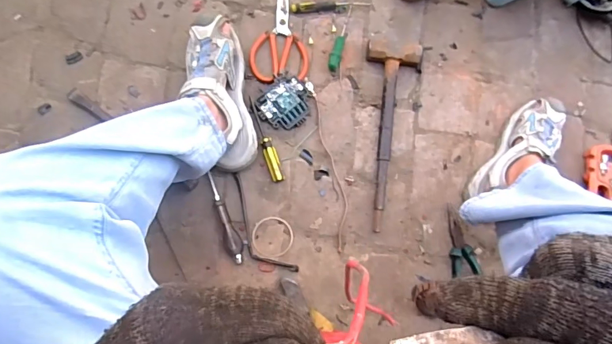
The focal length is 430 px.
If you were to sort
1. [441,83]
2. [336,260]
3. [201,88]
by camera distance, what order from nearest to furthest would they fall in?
[201,88] < [336,260] < [441,83]

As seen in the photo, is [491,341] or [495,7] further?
[495,7]

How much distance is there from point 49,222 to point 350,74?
61.5 centimetres

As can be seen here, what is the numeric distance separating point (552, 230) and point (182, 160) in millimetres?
474

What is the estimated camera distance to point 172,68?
0.804 m

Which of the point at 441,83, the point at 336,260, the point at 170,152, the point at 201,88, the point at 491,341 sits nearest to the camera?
the point at 491,341

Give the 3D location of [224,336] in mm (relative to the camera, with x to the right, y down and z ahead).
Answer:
(-31, 64, 161)

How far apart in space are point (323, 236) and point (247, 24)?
0.426 meters

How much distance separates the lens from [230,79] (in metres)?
0.748

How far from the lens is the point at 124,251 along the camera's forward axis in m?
0.426

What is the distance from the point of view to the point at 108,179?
455mm

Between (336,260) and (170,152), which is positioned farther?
(336,260)

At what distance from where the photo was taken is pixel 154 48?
0.808 meters

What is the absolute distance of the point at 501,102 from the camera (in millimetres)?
869

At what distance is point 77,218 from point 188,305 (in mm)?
274

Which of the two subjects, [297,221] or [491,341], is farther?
[297,221]

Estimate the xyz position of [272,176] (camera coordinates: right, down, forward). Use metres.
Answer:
(-0.062, 0.010, 0.780)

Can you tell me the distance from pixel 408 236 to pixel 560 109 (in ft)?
1.237

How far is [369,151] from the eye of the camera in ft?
2.702

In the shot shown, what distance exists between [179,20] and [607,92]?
866mm

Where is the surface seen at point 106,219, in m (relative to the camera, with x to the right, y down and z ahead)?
(-0.189, 0.045, 0.401)

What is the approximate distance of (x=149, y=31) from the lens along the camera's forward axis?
2.667ft

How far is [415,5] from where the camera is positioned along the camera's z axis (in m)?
0.884
